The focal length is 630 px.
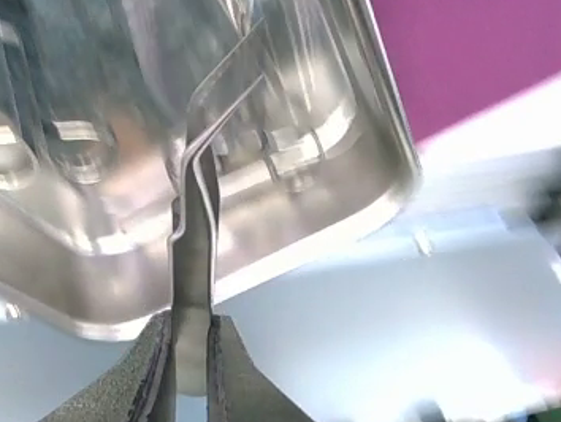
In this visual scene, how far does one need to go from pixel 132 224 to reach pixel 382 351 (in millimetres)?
321

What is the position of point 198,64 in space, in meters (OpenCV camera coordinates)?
(-0.029, -0.051, 0.222)

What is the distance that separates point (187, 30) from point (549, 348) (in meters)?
0.608

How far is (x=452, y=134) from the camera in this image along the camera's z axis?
0.313m

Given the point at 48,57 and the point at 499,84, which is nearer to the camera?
the point at 48,57

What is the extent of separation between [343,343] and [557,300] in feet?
0.682

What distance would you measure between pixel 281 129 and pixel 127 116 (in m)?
0.065

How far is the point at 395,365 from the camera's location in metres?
0.578

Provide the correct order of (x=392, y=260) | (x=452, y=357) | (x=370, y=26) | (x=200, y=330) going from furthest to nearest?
(x=452, y=357) → (x=392, y=260) → (x=370, y=26) → (x=200, y=330)

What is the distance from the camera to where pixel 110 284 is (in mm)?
273

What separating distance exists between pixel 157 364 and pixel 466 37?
20.5 centimetres

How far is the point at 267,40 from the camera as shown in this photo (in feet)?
0.732

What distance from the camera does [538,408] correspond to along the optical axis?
0.982 meters

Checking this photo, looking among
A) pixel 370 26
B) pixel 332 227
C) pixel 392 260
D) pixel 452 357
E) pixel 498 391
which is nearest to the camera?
pixel 370 26

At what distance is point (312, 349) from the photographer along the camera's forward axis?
0.482 m

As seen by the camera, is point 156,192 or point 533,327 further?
point 533,327

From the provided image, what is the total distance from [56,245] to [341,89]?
0.138 m

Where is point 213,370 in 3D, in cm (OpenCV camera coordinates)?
(-1.1, 2.7, 10.4)

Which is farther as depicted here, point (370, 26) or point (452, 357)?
point (452, 357)

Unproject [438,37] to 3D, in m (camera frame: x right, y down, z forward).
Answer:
(0.061, -0.067, 0.254)

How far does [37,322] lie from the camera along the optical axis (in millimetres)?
324

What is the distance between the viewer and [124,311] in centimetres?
26.8

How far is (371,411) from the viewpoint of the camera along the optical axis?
68.4 centimetres
